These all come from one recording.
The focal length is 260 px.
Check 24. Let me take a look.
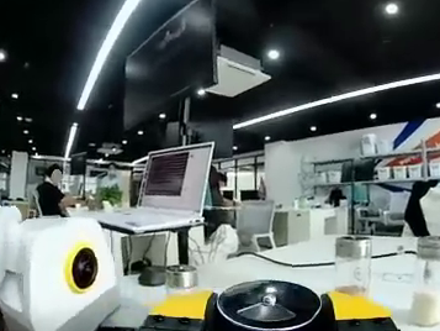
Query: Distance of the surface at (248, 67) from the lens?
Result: 3.09m
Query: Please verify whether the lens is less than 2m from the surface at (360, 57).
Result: Nope
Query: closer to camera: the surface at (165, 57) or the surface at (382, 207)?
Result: The surface at (165, 57)
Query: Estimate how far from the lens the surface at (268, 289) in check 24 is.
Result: 0.11m
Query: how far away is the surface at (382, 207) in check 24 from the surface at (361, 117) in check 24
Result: 2.08m
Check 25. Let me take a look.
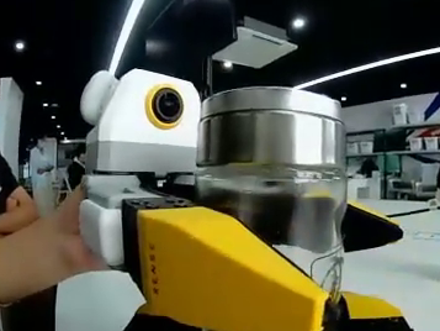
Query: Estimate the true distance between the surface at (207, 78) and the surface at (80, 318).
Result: 0.87m
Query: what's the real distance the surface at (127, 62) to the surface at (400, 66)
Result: 4.99m
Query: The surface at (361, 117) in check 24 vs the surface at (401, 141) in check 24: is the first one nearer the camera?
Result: Nope
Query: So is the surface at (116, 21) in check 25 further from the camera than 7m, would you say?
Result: Nope
